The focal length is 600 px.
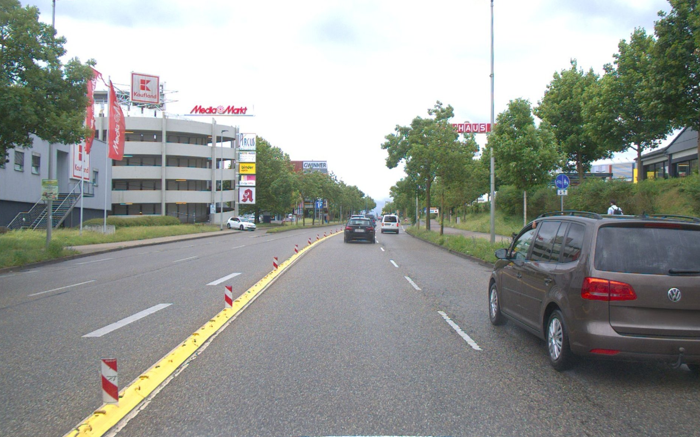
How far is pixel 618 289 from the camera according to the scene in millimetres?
5247

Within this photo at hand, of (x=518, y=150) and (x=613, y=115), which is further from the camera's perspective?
(x=613, y=115)

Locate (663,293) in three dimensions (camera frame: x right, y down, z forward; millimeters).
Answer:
(2663, 604, 5102)

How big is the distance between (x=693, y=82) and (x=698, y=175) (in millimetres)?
4504

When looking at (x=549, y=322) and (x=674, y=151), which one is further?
(x=674, y=151)

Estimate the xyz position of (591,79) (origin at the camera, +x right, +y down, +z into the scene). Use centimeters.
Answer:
(1940, -1061, 4816)

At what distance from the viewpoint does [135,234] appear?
4359 cm

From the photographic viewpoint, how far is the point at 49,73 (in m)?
20.7

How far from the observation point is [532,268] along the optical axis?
7.80 meters

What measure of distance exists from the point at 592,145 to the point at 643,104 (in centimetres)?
1465

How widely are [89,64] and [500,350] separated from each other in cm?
1944

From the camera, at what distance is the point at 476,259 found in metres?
23.0

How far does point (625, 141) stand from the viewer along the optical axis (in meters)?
39.4

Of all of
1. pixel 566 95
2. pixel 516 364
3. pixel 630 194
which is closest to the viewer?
pixel 516 364

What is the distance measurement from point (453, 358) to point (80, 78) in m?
18.6

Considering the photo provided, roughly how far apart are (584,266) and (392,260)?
1602 centimetres

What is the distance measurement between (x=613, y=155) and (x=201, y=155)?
51.5 meters

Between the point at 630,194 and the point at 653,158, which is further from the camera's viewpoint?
the point at 653,158

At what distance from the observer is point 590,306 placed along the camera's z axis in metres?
5.63

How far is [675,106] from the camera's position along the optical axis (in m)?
33.5

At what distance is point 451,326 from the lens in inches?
342

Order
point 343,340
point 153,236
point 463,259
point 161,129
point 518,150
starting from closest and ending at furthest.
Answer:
point 343,340, point 518,150, point 463,259, point 153,236, point 161,129

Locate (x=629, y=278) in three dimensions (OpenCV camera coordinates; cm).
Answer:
(242, 50, 520)
